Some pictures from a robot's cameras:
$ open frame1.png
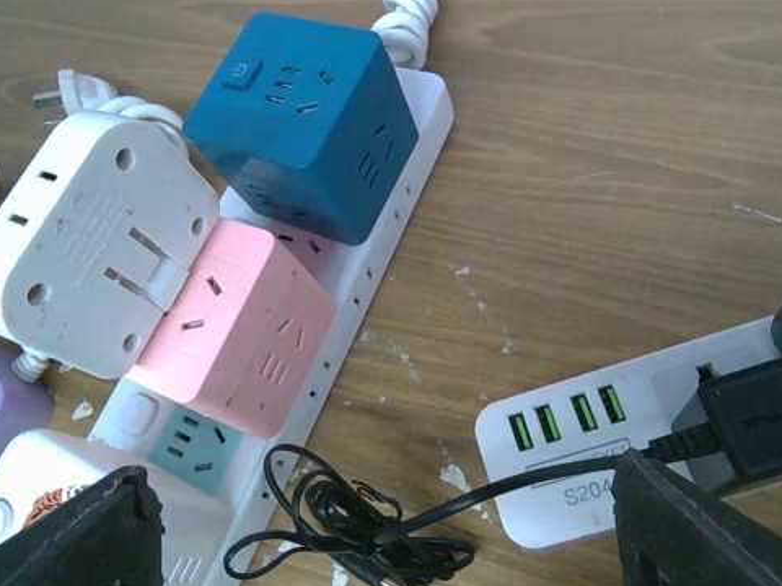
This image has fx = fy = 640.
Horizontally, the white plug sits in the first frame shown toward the left.
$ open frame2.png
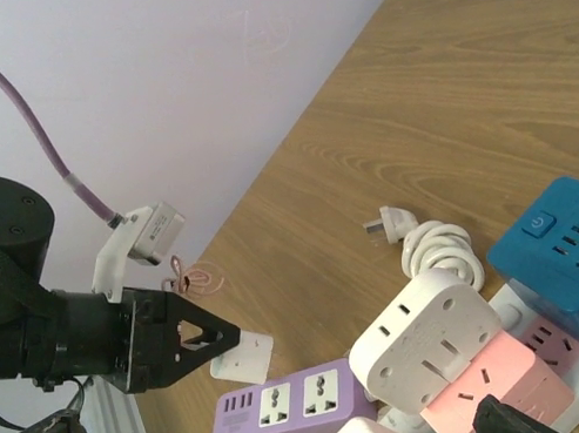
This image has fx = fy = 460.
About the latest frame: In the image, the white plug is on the right.
